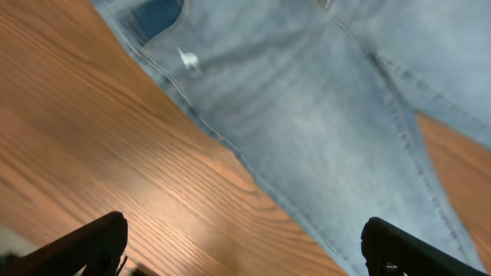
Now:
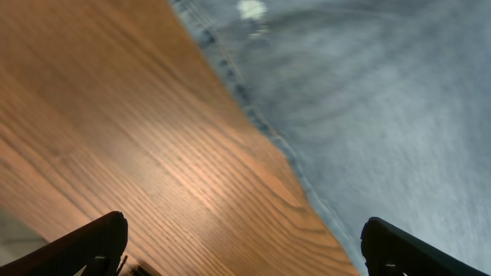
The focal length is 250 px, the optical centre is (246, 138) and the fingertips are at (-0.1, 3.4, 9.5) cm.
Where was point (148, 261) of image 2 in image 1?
[144, 262]
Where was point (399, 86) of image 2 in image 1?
[292, 91]
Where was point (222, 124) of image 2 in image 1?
[184, 137]
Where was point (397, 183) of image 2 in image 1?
[316, 159]
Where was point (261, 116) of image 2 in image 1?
[208, 125]
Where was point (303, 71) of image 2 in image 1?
[228, 91]
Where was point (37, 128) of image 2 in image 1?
[51, 164]
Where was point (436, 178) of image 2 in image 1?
[341, 151]
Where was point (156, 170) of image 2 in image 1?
[141, 180]
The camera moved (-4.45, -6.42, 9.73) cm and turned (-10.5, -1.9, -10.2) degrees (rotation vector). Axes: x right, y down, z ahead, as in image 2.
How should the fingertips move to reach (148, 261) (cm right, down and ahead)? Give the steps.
Same point in image 1: (144, 262)
Lens distortion: small
With the camera's turn undone = (144, 262) rotated by (10.5, 1.9, 10.2) degrees = (145, 191)
Parallax in y = 191 - 261 = -70 px
Pixels from centre = 191 - 138 = 53 px
Depth = (focal length × move down - pixels from centre × move ahead) / parallax = (250 × (-6.42) - 53 × 9.73) / (-70) = (-1605 - 515.69) / (-70) = -2120.69 / (-70) = 30.3 cm
Right of the camera ≈ -12.0 cm
Down from the camera ≈ 15.1 cm
From the fingertips = (right, down, depth) - fingertips = (-12.0, 15.1, 30.3) - (-0.1, 3.4, 9.5) = (-11.9, 11.7, 20.8) cm
Is that point where the fingertips would close? no
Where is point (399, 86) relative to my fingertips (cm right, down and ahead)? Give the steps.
Same point in image 1: (292, 91)
Lens distortion: small
With the camera's turn undone = (292, 91) rotated by (10.5, 1.9, 10.2) degrees = (315, 51)
Parallax in x = 315 - 399 = -84 px
Pixels from centre = 315 - 246 = 69 px
Depth = (focal length × move right - pixels from centre × move ahead) / parallax = (250 × (-4.45) - 69 × 9.73) / (-84) = (-1112.5 - 671.37) / (-84) = -1783.87 / (-84) = 21.2 cm
Right of the camera ≈ 13.1 cm
Down from the camera ≈ -4.5 cm
From the fingertips = (right, down, depth) - fingertips = (13.1, -4.5, 21.2) - (-0.1, 3.4, 9.5) = (13.2, -7.9, 11.7) cm
Is that point where the fingertips would close? no
